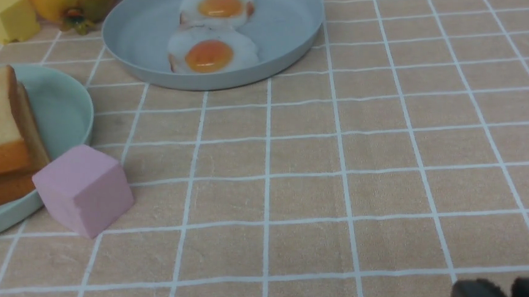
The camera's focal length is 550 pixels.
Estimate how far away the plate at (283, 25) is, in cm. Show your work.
Physical span ≈ 18.6 cm
Opposite edges: (104, 42), (324, 17)
Span in the image = √((324 − 104)² + (42 − 17)²) = 221 px
Distance = focal length × physical span ÷ span in the image = 550 × 18.6 ÷ 221 = 46.3 cm
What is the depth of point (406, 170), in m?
0.343
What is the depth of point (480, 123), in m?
0.373
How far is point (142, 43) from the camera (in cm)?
48.1
